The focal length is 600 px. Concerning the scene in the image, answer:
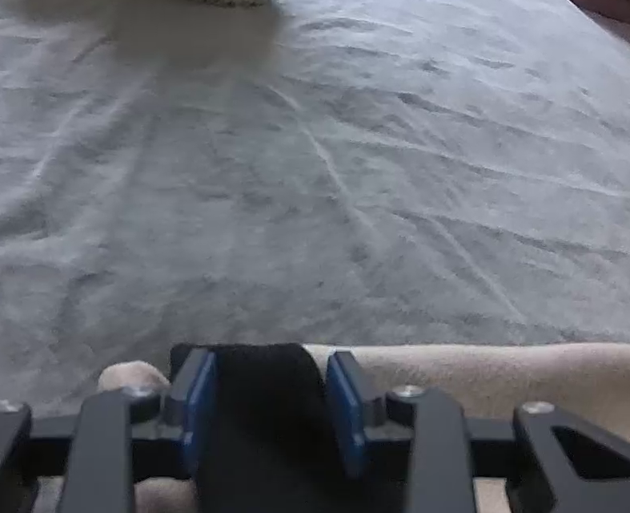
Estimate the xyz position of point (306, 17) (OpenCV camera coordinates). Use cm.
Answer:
(-0.4, -18.5, 44.1)

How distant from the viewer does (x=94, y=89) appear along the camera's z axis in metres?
0.290

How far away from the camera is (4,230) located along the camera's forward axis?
0.669ft

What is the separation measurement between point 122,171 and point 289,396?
0.139 metres

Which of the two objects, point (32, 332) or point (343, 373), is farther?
point (32, 332)

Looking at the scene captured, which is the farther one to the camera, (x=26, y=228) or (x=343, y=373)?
(x=26, y=228)

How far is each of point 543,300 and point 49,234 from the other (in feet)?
0.706

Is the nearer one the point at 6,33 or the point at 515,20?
the point at 6,33

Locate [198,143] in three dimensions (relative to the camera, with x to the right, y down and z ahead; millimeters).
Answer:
(-55, -53, 278)

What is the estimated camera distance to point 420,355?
187mm

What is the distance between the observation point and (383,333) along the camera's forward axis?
22.4 cm

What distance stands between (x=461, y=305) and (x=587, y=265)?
3.87 inches

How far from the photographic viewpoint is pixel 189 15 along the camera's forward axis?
38.8 cm

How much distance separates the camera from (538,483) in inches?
3.02

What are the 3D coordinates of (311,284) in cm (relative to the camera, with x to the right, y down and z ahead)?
(-0.1, 1.1, 23.2)

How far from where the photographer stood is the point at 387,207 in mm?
282

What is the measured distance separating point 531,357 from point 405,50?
1.002 ft

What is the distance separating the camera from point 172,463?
0.334 feet

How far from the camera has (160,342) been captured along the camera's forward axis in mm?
190

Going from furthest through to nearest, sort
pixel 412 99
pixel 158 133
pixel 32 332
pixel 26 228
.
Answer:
pixel 412 99 → pixel 158 133 → pixel 26 228 → pixel 32 332

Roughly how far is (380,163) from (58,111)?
16.6 centimetres

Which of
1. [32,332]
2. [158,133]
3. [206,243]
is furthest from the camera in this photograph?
[158,133]
